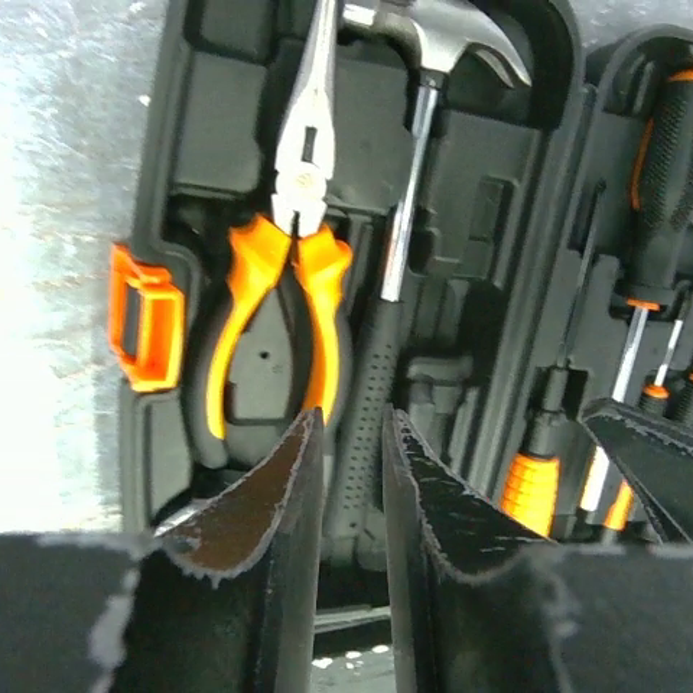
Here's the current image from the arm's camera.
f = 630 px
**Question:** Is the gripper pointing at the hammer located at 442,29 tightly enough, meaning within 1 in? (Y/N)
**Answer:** N.

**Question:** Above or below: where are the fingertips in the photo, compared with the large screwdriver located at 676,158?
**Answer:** In the photo, the fingertips are below the large screwdriver located at 676,158.

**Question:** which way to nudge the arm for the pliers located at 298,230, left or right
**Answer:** The answer is left.

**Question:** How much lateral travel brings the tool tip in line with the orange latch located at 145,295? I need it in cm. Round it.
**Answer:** About 6 cm left.

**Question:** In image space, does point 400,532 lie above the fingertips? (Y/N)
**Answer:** N.

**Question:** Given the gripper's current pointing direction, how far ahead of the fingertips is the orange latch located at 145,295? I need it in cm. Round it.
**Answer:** Looks like 5 cm.

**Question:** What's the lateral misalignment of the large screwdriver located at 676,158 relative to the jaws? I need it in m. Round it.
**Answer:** Should be 0.13 m right.

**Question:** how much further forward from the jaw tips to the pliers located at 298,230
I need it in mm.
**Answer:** About 79 mm, forward only.

